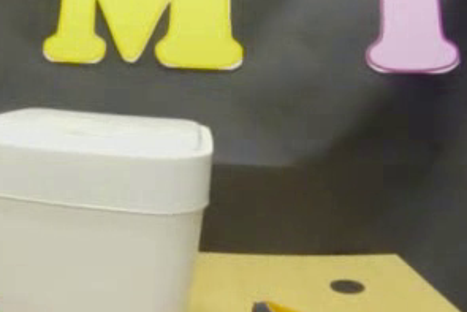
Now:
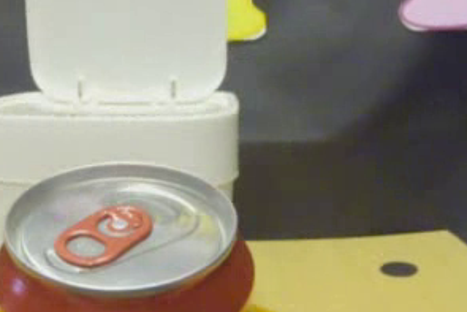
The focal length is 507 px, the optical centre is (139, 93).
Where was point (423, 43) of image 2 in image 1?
[386, 83]
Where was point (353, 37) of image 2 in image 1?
[322, 73]
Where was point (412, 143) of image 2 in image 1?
[367, 173]
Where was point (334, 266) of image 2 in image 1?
[288, 280]
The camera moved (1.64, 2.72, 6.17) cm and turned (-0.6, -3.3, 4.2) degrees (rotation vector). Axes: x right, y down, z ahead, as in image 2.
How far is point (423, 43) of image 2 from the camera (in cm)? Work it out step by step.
Same point in image 1: (386, 83)
Lens distortion: too large to triangulate
Depth ≈ 69.2 cm
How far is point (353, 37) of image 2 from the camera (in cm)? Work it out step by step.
Same point in image 1: (322, 73)
Lens distortion: too large to triangulate
Depth ≈ 72.7 cm
